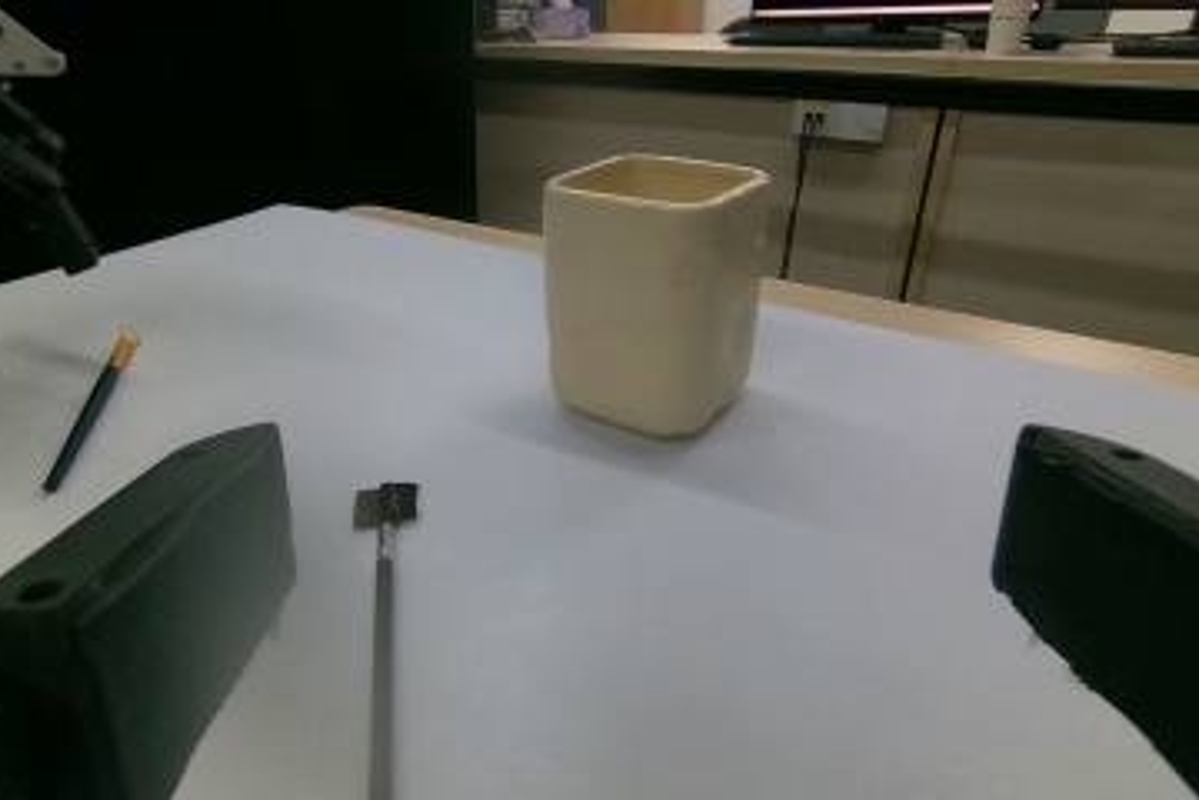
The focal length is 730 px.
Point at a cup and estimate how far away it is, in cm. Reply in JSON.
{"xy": [651, 218], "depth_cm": 28.1}
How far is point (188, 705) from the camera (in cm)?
6.5
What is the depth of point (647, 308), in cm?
29.9
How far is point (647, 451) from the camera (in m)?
0.329
